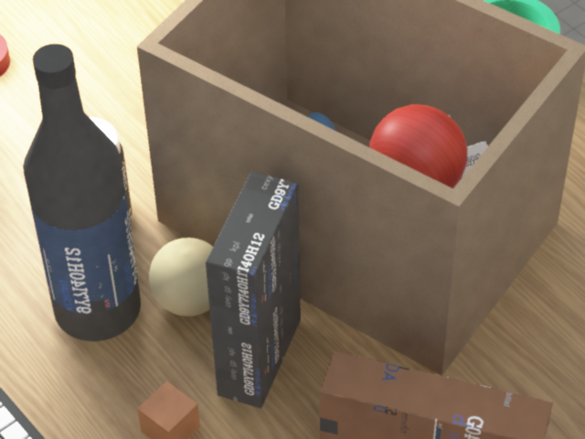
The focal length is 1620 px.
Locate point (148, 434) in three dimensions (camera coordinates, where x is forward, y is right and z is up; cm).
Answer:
(132.0, -11.7, -17.5)

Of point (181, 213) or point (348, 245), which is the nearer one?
point (348, 245)

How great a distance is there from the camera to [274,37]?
147.7 centimetres

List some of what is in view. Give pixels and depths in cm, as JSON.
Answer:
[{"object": "block", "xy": [168, 414], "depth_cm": 129.6}, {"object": "ball", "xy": [181, 276], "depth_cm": 135.3}]

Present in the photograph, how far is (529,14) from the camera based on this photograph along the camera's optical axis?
1.582 m

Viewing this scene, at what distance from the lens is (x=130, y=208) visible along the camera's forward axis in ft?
4.777

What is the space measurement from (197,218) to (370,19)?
0.229 metres

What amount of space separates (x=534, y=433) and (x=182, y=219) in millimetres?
389

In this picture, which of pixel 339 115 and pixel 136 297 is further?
pixel 339 115

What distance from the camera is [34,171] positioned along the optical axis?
124.4 centimetres

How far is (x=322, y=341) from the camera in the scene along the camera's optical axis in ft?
4.534

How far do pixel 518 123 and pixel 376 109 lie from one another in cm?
26.7

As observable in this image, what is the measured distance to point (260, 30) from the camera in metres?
1.447

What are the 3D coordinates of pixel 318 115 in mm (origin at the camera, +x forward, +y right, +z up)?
(1494, 24, 95)

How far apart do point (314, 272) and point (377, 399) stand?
0.529ft

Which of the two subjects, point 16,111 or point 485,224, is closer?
point 485,224

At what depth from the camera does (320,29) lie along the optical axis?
1.458 meters

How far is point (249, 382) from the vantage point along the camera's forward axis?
1.314 m
